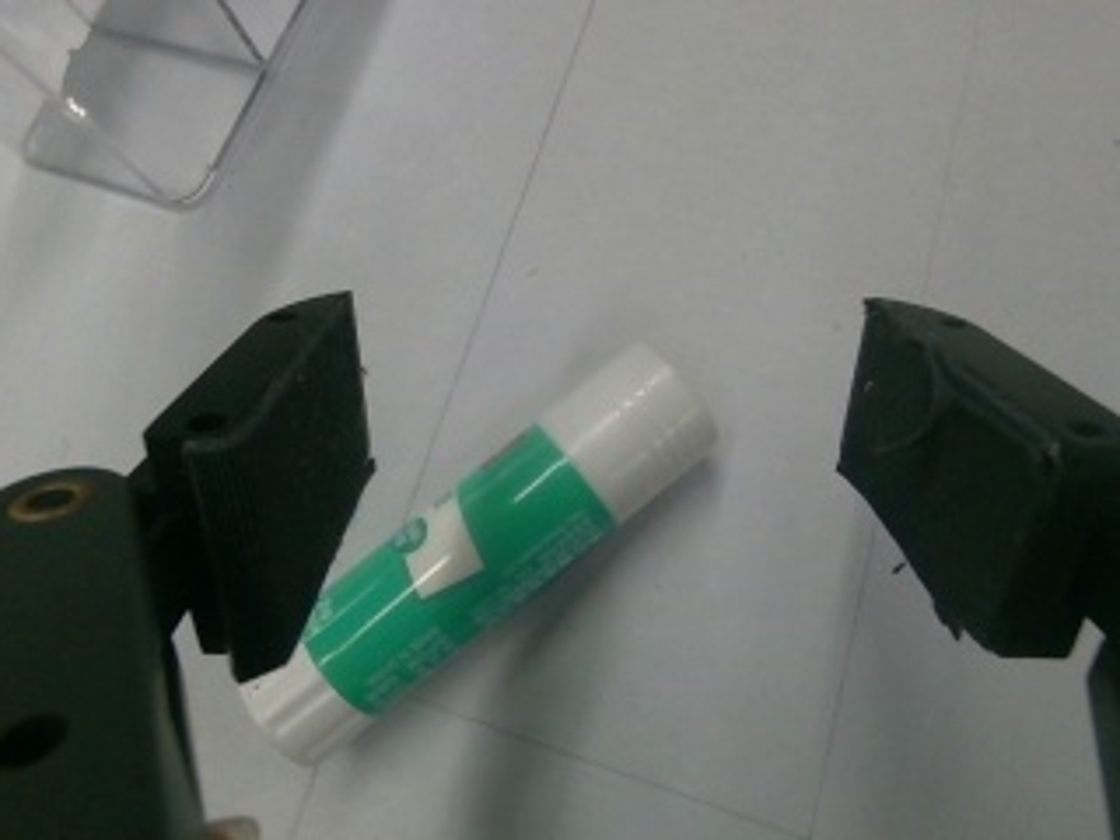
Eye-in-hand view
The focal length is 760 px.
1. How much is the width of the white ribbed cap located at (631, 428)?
1.0 inches
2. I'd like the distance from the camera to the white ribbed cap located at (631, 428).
5.5 inches
